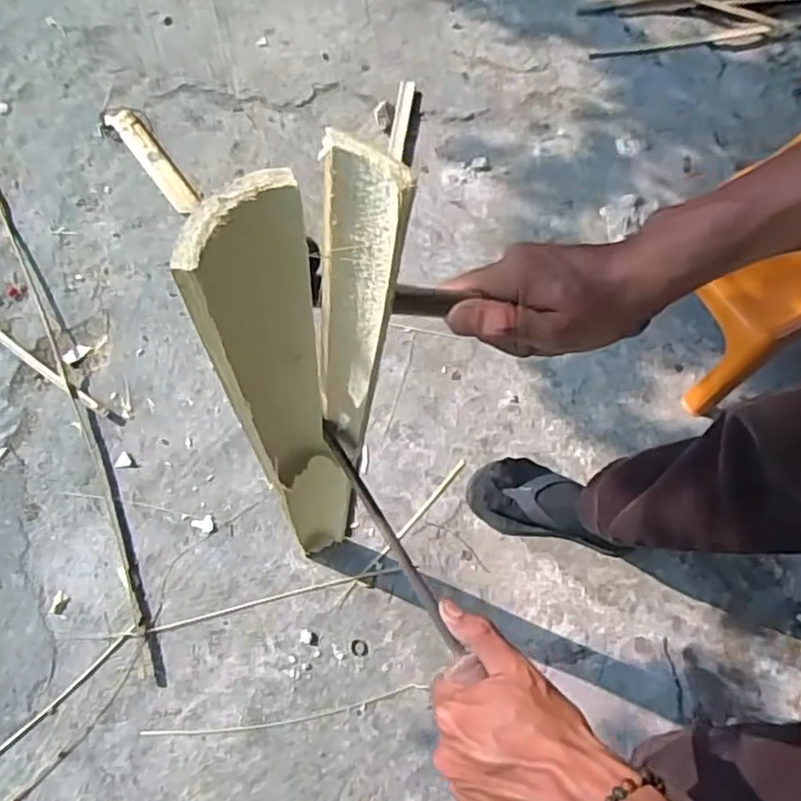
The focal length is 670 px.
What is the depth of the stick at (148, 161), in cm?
121.8
